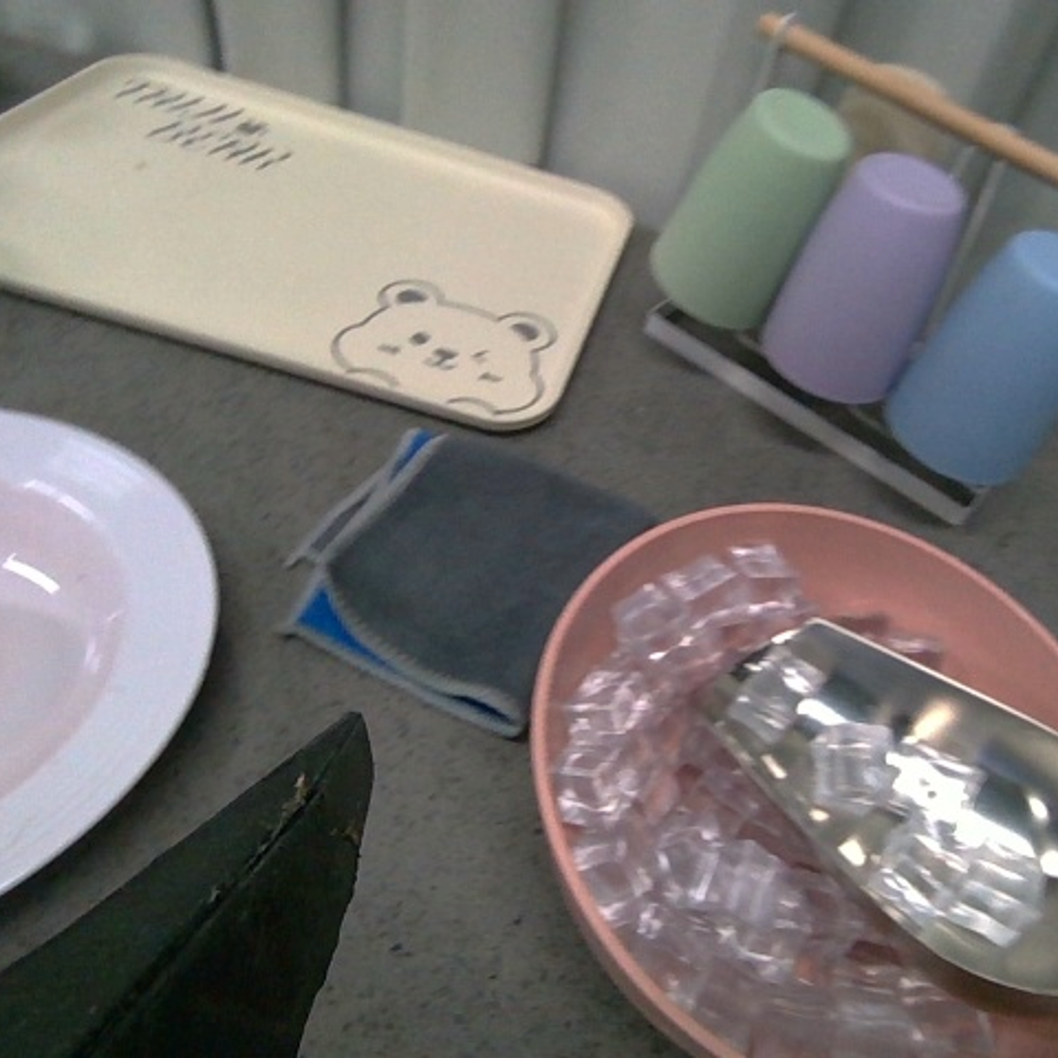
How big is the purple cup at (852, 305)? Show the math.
Real span ≈ 12.0 cm
Opposite edges: (811, 390), (925, 161)
Apparent span = sqrt((925 - 811)^2 + (390 - 161)^2) = 256 px
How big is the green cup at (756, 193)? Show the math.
Real span ≈ 12.3 cm
Opposite edges: (690, 315), (810, 96)
Apparent span = sqrt((810 - 690)^2 + (315 - 96)^2) = 250 px
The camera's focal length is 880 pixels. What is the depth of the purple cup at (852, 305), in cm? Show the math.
Distance = focal length * real span / apparent span = 880 * 12.0 / 256 = 41.2 cm
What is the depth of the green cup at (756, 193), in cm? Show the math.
Distance = focal length * real span / apparent span = 880 * 12.3 / 250 = 43.3 cm
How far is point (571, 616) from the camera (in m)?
0.274
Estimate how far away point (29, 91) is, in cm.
58.9
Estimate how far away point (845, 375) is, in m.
0.451
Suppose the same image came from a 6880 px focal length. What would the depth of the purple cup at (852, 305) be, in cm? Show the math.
Distance = focal length * real span / apparent span = 6880 * 12.0 / 256 = 322.5 cm
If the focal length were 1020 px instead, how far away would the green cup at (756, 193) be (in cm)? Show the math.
Distance = focal length * real span / apparent span = 1020 * 12.3 / 250 = 50.2 cm
